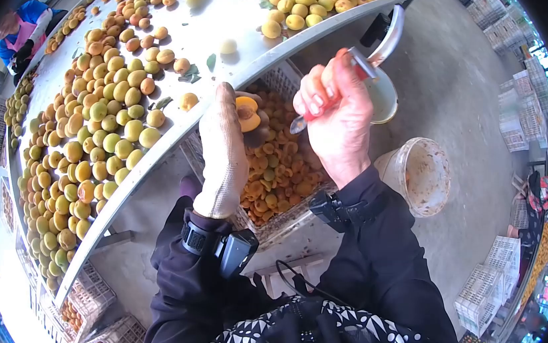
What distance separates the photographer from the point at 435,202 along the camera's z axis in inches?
22.01

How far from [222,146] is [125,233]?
771mm

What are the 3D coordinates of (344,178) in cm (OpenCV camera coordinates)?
(8.0, 0.7, 22.4)

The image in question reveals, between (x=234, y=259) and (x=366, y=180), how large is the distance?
181 mm

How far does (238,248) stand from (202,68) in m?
0.339

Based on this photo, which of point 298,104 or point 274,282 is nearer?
point 298,104

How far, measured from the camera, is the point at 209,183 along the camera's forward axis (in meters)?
0.225

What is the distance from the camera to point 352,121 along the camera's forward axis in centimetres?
18.3

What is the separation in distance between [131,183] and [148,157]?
0.052 m

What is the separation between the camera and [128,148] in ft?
1.003

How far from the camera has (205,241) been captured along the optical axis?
0.732 feet

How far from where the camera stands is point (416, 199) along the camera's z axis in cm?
66.7

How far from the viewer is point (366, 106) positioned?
0.564 feet

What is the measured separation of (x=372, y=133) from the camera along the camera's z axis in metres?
0.754

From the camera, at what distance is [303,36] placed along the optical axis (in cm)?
31.8

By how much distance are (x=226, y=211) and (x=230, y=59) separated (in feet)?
0.990

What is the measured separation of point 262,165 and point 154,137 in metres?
0.353

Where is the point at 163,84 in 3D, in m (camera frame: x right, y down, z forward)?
(-0.235, -0.192, 0.369)

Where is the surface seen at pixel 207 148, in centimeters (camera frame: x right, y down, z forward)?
(-7.4, -2.6, 22.2)
